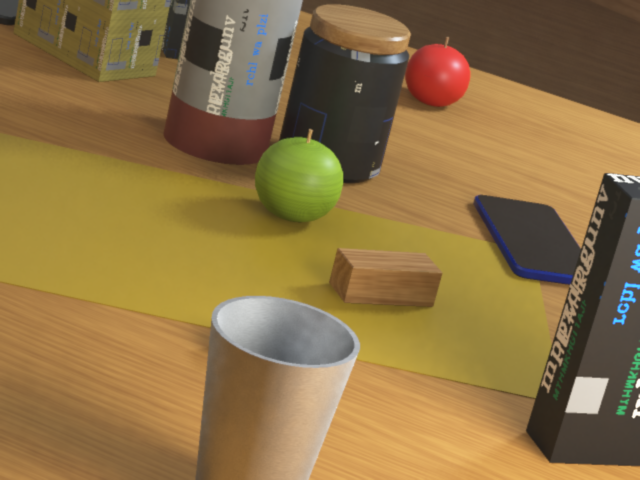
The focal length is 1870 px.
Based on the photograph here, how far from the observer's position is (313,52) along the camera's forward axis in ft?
4.914

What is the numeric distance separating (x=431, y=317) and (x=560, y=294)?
14.2 centimetres

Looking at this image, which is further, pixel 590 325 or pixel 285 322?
pixel 590 325

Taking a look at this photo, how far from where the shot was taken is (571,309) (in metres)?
1.149

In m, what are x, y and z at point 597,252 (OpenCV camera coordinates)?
(0.167, 0.008, 1.124)

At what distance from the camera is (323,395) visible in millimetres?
973

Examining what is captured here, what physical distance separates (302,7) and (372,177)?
3.110 meters

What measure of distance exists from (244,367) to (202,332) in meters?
0.261

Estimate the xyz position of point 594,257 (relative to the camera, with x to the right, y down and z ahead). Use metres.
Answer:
(0.166, 0.011, 1.127)

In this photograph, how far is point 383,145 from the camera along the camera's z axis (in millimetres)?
1537

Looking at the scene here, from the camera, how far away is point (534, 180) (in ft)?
5.399

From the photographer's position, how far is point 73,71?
1.636 meters

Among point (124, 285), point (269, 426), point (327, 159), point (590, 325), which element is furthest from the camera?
point (327, 159)

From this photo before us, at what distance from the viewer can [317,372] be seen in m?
0.960

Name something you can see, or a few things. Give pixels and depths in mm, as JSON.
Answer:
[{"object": "phone", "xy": [530, 238], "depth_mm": 1486}]

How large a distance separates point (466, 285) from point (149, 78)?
1.375 feet

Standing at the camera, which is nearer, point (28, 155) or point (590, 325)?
point (590, 325)

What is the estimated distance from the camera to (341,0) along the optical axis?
4.749 m
